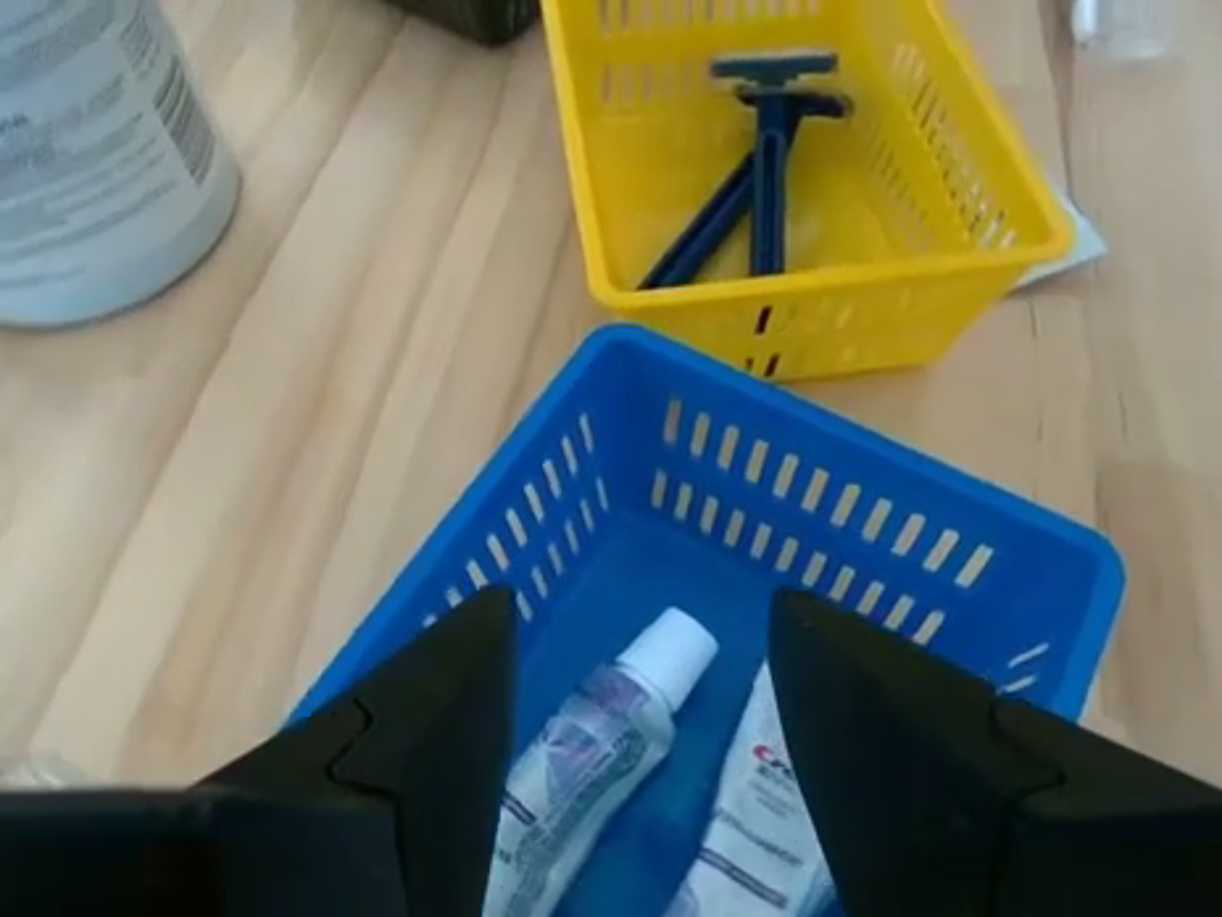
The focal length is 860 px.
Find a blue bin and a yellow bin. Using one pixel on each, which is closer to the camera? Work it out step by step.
Blue bin: pixel (678, 488), depth ≈ 21.1 cm
Yellow bin: pixel (923, 212), depth ≈ 25.2 cm
Compare the depths: 21.1 < 25.2
Closer to the camera: blue bin
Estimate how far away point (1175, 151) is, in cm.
29.0
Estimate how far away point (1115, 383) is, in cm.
24.2
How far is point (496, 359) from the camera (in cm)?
25.8
